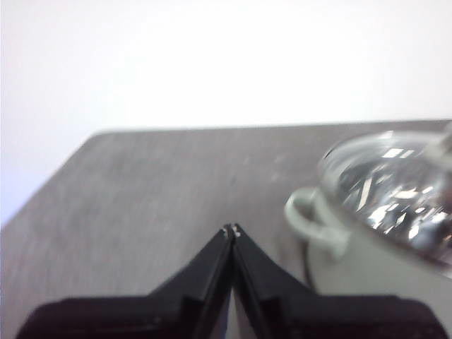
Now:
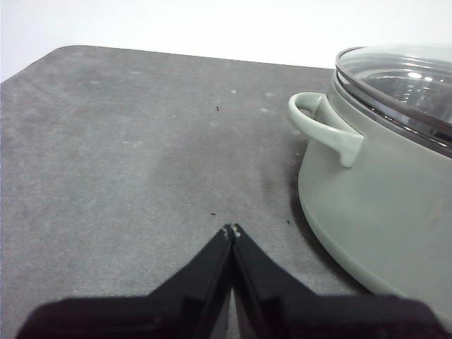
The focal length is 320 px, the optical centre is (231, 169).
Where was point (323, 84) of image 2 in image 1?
[327, 143]
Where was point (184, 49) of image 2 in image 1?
[199, 123]
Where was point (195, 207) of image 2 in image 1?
hidden
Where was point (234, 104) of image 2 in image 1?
[247, 175]
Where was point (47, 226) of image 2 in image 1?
hidden
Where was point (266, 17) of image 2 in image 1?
[269, 89]
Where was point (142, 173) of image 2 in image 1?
[173, 254]
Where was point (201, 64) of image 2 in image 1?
[215, 136]
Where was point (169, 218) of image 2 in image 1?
hidden
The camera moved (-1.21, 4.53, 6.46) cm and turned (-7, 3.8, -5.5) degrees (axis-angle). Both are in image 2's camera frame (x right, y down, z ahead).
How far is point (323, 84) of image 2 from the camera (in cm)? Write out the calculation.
Match in image 1: (327, 143)
Lens distortion: small
Without the rotation = (327, 143) rotated by (7, -3.8, 5.5) degrees = (310, 112)
Parallax in y = 112 - 84 = 28 px
Pixels from centre = 112 - 169 = -57 px
Depth = (focal length × move down - pixels from centre × move ahead) / parallax = (320 × 4.53 - (-57) × 6.46) / 28 = (1449.6 - (-368.22)) / 28 = 1817.82 / 28 = 64.9 cm
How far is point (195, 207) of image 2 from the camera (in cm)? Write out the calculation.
Match in image 1: hidden, so can't triangulate
Depth ≈ 31.2 cm
